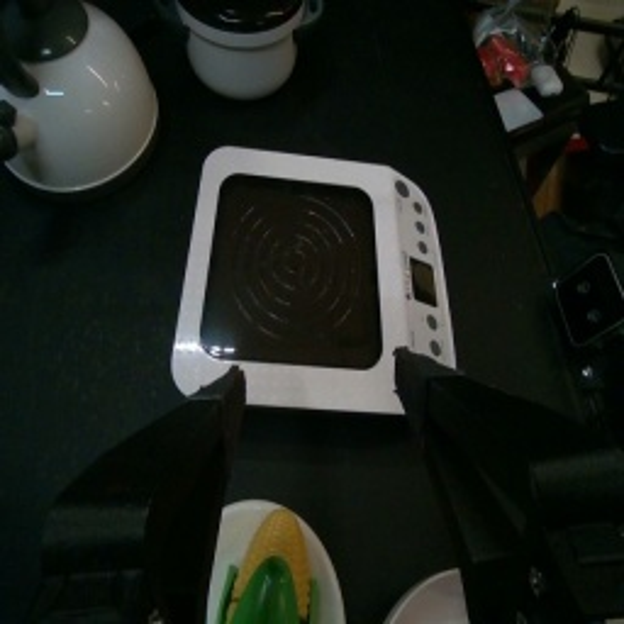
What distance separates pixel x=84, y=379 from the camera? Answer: That's 17.6 cm.
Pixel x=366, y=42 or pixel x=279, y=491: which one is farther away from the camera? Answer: Pixel x=366, y=42, it's more distant.
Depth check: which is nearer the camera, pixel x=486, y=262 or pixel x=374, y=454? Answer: Pixel x=374, y=454 is nearer the lens.
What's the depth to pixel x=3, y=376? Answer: 17.2 cm, roughly.
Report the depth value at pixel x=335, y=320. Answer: Somewhere near 18.4 cm.
